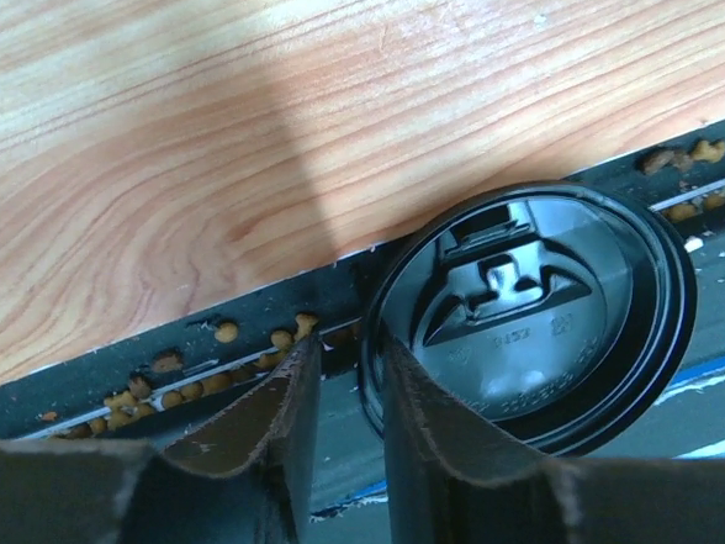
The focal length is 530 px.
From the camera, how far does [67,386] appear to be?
0.535 ft

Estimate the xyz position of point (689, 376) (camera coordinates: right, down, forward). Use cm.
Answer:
(11.6, 3.7, 18.8)

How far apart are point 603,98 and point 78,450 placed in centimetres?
12.1

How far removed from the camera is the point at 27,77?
93 mm

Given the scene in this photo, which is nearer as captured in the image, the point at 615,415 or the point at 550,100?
the point at 550,100

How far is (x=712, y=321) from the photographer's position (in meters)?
0.175

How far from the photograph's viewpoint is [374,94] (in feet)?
0.352

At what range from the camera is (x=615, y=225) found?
134mm

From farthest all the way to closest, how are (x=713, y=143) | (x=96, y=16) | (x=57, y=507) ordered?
(x=713, y=143) → (x=96, y=16) → (x=57, y=507)

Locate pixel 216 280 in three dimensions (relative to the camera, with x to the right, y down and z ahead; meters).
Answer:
(-0.035, 0.002, 0.127)

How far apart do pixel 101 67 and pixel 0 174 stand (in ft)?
0.100

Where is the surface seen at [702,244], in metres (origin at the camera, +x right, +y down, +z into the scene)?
(0.097, -0.008, 0.153)

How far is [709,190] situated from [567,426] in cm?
8.6

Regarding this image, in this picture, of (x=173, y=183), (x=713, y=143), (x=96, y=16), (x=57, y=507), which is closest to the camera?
(x=57, y=507)

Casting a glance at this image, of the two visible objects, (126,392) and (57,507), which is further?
(126,392)

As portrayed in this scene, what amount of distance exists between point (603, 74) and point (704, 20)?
0.073 feet

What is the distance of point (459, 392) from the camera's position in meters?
0.157

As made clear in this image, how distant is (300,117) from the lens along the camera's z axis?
0.107 metres

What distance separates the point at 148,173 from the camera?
4.25 inches

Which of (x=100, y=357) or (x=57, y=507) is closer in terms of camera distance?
(x=57, y=507)

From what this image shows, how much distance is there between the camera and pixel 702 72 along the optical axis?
11.9 cm

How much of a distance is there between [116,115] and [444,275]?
8.1cm

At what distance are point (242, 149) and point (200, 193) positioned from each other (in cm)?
1.3
